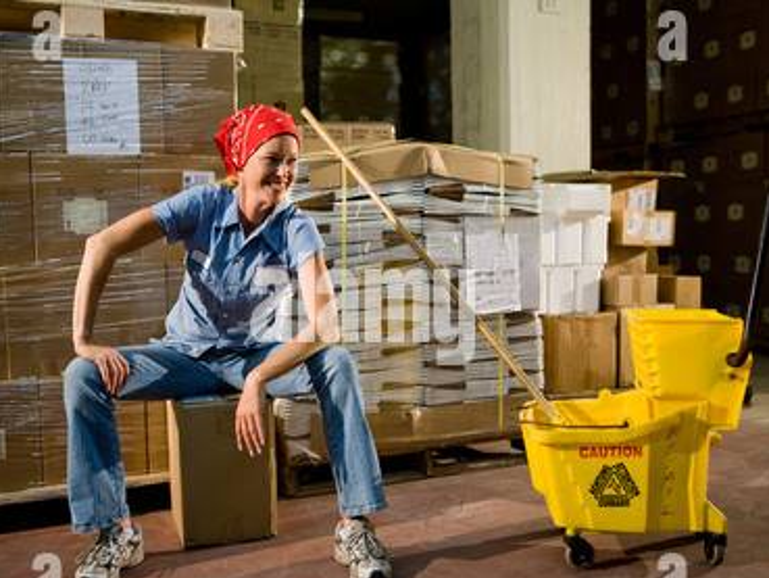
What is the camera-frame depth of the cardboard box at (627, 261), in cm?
479.7
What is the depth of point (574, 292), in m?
4.38
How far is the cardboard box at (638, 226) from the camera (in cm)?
475.0
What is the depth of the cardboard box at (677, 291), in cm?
483.6
